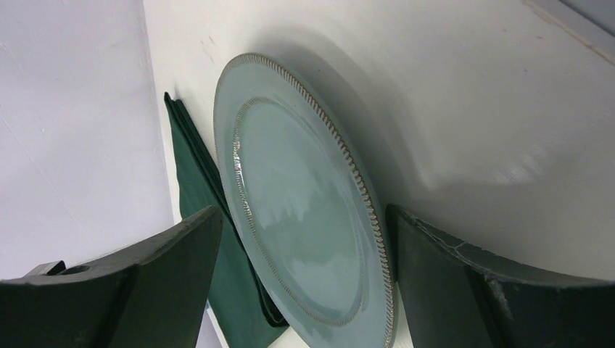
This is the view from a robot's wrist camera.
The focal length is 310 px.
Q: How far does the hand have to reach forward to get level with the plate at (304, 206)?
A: 3.6 centimeters
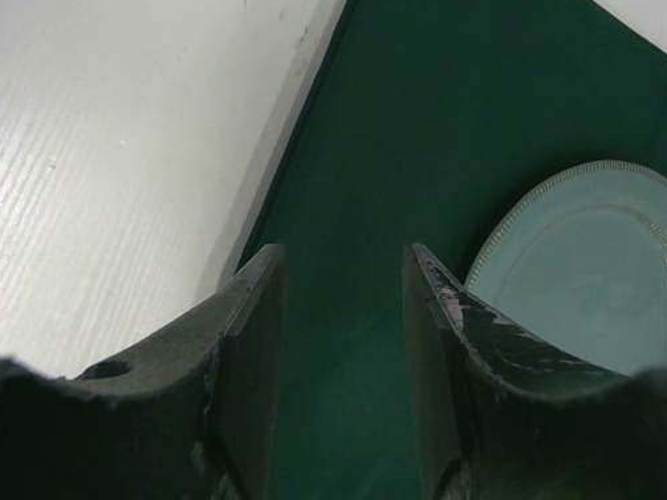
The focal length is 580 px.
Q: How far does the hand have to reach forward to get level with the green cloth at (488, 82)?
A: 17.7 centimeters
